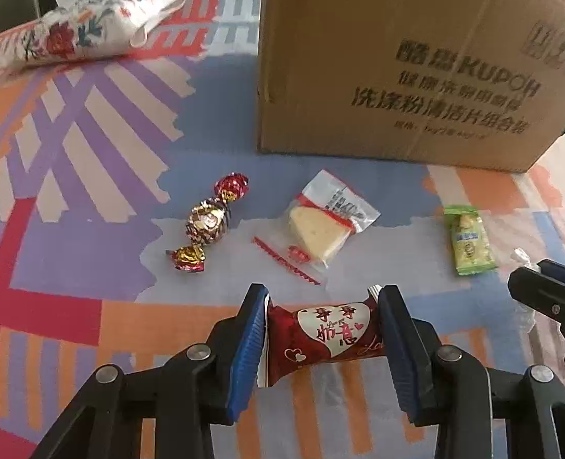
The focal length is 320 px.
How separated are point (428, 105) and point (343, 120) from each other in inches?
2.02

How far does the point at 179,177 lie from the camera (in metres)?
0.188

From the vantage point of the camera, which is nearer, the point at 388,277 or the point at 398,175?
the point at 388,277

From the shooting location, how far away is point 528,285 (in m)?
0.126

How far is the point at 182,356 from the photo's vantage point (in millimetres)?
80

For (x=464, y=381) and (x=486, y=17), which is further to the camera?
(x=486, y=17)

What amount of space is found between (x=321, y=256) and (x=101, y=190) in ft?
0.465

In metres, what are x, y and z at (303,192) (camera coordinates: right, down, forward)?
(0.012, -0.021, 0.180)

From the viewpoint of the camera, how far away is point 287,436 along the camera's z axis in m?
0.119

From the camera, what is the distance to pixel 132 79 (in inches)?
9.60

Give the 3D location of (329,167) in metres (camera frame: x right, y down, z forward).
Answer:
(0.030, -0.040, 0.200)

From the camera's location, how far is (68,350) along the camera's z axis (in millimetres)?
128

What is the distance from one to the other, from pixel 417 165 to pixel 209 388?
19.6 cm

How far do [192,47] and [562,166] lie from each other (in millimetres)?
402

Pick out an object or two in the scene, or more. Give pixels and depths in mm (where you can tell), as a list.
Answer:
- KUPOH cardboard box (411, 62): 136 mm
- floral tissue pouch (93, 25): 228 mm
- patterned tablecloth (67, 181): 182 mm
- red heart-print snack (327, 340): 108 mm
- clear-wrapped cheese wedge (322, 226)

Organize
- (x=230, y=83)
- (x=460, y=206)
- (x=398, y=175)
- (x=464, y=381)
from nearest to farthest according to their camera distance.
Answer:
(x=464, y=381) → (x=460, y=206) → (x=398, y=175) → (x=230, y=83)

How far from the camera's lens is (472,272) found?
16.1 centimetres

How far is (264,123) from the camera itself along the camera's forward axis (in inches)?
6.95
